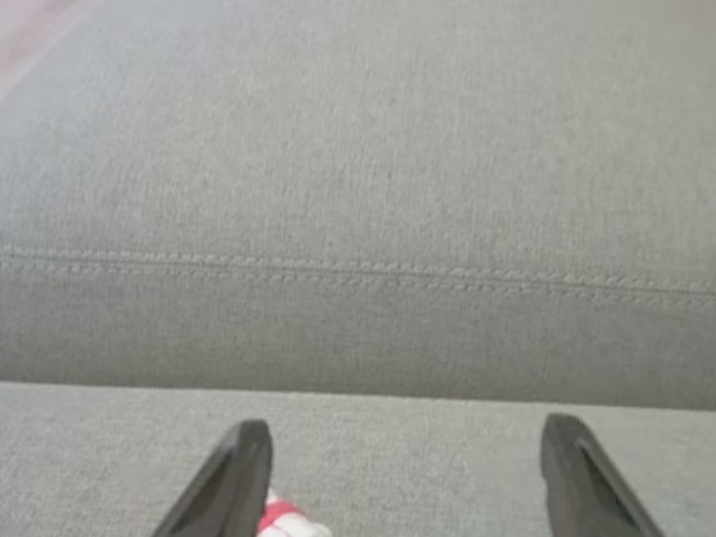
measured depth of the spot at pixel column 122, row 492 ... 201 mm
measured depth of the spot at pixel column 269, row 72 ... 437 mm
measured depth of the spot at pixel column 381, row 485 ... 200 mm
